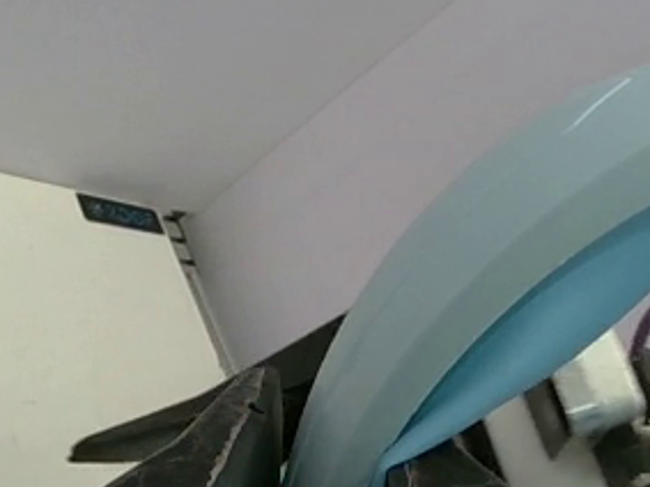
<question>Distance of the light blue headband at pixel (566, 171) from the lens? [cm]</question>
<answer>Roughly 10.3 centimetres.</answer>
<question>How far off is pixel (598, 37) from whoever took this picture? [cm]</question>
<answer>Close to 81.2 centimetres.</answer>
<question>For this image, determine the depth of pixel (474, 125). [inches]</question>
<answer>34.2 inches or so.</answer>
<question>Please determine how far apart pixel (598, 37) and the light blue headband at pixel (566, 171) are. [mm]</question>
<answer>My estimate is 763 millimetres.</answer>
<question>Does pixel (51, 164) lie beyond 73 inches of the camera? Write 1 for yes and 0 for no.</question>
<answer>0</answer>
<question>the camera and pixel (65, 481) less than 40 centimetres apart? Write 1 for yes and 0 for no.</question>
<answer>0</answer>
